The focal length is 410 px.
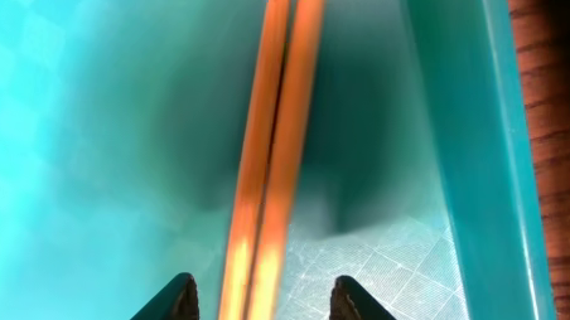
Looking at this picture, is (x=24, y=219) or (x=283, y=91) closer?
(x=283, y=91)

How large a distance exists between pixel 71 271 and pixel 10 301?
2.8 cm

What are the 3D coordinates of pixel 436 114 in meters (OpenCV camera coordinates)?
(0.037, -0.011, 0.102)

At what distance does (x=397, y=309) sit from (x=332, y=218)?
32 millimetres

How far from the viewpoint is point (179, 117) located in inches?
4.24

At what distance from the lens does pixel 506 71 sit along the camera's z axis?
87 millimetres

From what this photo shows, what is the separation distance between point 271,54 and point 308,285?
66mm

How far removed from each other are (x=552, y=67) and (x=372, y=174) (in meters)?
0.05

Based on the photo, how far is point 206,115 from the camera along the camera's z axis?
0.11 metres

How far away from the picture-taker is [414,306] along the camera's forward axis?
117 mm

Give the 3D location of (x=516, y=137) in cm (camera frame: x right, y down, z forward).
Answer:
(4.9, -0.5, 9.0)

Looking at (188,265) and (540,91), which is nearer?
(540,91)

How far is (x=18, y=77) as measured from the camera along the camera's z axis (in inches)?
4.39

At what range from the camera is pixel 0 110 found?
0.12 metres

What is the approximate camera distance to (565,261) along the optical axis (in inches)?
4.12

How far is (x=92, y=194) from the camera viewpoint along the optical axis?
118mm

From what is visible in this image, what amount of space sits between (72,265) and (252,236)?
0.202ft

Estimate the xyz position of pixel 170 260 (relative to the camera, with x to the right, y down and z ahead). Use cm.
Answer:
(-3.4, 3.0, 12.0)

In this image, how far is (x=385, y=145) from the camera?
0.11 metres

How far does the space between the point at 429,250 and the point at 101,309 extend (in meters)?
0.10
